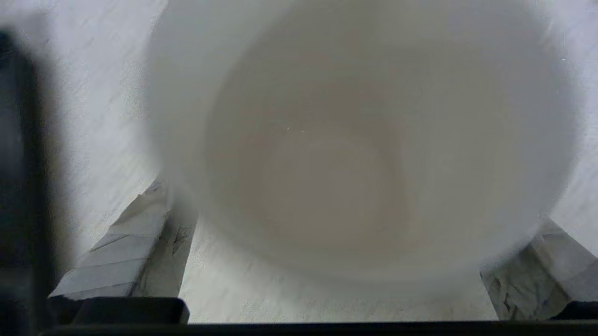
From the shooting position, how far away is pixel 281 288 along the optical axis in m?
0.139

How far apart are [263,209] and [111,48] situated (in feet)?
0.426

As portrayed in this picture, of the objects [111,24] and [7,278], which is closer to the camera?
[7,278]

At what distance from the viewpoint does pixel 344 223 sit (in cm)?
14.2

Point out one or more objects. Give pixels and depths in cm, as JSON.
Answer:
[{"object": "black cup", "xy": [364, 139], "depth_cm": 15.2}]

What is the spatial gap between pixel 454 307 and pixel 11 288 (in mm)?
192

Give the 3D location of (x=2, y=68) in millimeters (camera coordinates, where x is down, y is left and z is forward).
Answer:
(-52, 156, 155)

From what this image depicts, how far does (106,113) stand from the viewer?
0.160 meters

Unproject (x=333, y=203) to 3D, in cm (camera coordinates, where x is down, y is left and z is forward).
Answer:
(1.6, -1.5, 14.6)

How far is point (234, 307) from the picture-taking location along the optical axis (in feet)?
0.435

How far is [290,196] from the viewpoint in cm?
14.6

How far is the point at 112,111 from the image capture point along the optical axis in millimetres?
161

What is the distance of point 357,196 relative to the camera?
14.6 centimetres

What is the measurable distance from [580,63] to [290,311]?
20.2cm

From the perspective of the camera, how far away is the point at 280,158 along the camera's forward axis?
0.151 metres

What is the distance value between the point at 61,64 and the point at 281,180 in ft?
0.466
